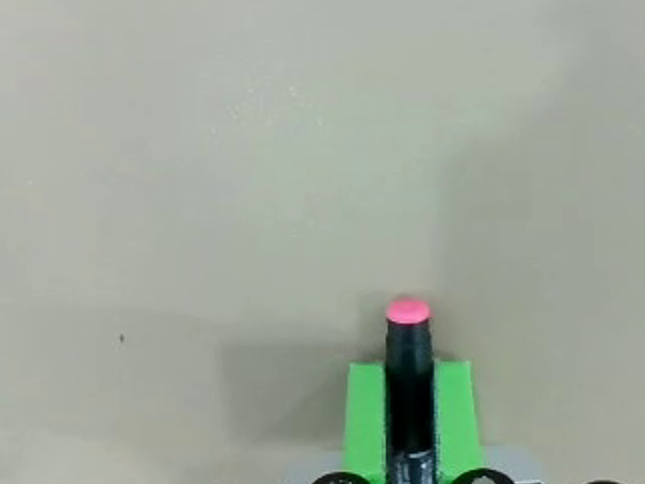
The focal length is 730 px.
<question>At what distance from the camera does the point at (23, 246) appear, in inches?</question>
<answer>7 inches.</answer>
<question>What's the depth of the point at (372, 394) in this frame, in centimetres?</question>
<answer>14 centimetres.</answer>
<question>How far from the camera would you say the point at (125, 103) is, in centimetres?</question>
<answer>15 centimetres.</answer>
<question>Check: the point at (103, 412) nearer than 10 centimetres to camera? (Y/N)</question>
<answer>N.</answer>
